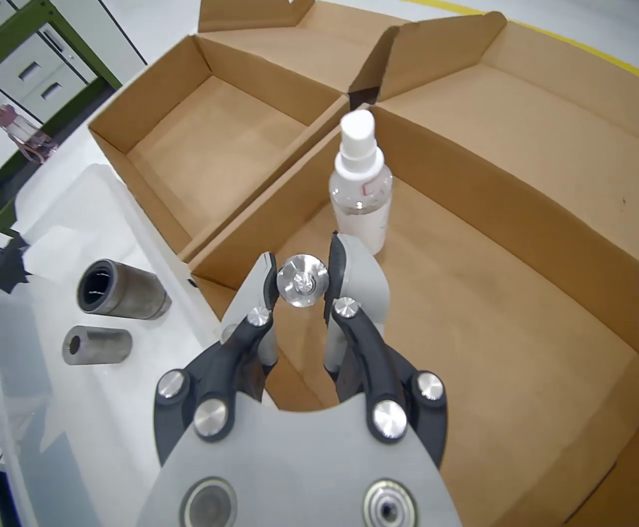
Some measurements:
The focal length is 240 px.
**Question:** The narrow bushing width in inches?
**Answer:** Close to 1.5 inches.

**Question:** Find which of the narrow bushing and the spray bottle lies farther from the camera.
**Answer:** That would be the narrow bushing.

